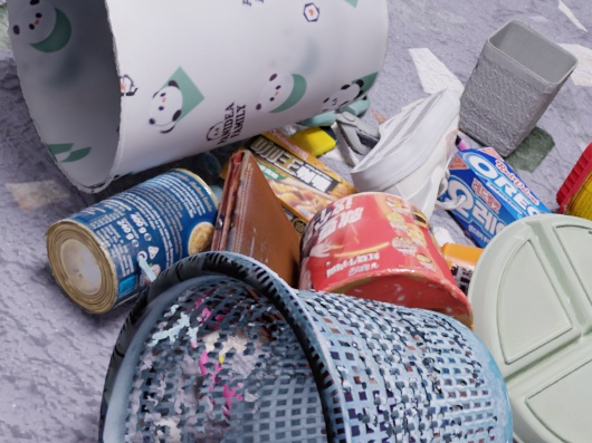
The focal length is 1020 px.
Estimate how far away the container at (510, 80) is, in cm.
112.1
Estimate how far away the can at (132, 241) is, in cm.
76.9
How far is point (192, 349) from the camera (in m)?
0.729
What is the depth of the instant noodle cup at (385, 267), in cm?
79.0
